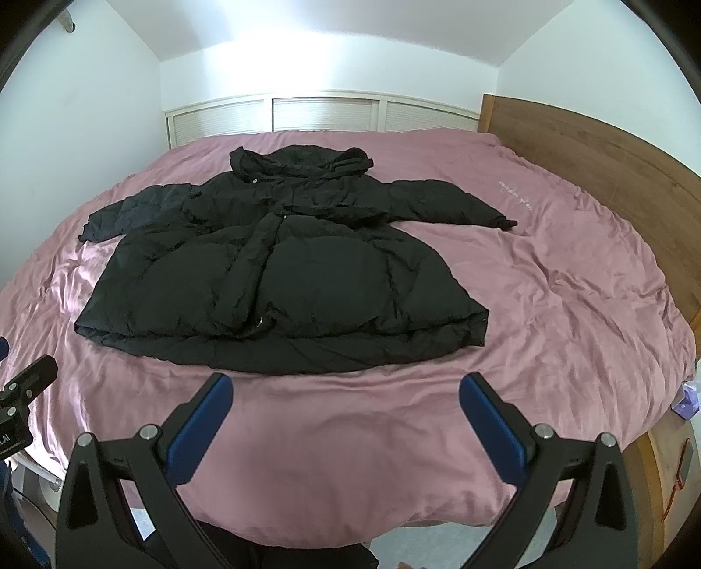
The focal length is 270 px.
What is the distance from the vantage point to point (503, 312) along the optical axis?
0.402 meters

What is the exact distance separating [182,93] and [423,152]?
1678 millimetres

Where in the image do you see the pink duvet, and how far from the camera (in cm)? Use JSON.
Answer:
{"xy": [570, 285], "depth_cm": 46.3}

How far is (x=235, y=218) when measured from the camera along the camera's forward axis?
0.519 m

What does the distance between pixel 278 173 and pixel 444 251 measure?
0.534m

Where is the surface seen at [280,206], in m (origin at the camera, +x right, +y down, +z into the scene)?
(-0.149, -0.195, 0.564)

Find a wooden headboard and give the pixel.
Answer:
(592,149)

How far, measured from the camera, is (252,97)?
52.95 inches

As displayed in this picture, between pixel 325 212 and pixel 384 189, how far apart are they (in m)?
0.248

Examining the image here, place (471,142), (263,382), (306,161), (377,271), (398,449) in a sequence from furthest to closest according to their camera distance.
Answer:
(471,142)
(306,161)
(377,271)
(263,382)
(398,449)

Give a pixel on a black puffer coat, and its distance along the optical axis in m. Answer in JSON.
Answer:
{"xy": [281, 267], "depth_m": 0.327}

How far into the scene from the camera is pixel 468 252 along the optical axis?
1.726ft

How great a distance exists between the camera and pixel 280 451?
219 mm

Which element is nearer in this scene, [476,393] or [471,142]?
[476,393]

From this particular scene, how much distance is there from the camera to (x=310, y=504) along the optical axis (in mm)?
180

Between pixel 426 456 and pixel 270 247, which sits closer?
pixel 426 456

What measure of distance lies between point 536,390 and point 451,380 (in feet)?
0.434

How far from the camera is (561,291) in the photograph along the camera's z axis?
0.454 meters

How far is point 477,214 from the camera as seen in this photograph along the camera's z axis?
60.1cm

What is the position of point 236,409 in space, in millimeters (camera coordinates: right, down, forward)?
(-118, 122, 248)
